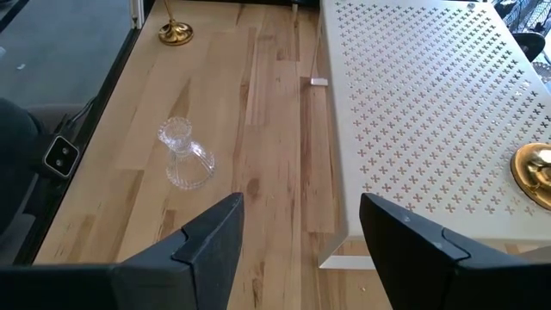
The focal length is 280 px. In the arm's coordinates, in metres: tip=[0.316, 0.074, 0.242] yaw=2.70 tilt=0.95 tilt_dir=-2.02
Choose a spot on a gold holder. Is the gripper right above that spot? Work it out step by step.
Gold holder: at (530, 162)
Going straight down, the gripper lands at: (289, 292)
Error right in the picture ≈ 0.204 m
Error up in the picture ≈ 0.080 m
Picture right, in the arm's axes = (cos(yaw), sin(yaw)) = (cos(2.70), sin(2.70)) = (-0.904, 0.427)
Picture up, in the arm's axes = (-sin(yaw), cos(yaw)) = (-0.427, -0.904)
Move = error right * picture right + error up * picture up = 0.204 * (-0.904, 0.427) + 0.080 * (-0.427, -0.904) = (-0.219, 0.015) m
Target = tip + move = (0.316, 0.074) + (-0.219, 0.015) = (0.097, 0.089) m
Length of the move = sqrt((-0.219)^2 + 0.015^2) = 0.220 m
Lined up (within 0.02 m)? 0.220 >= 0.02, so no
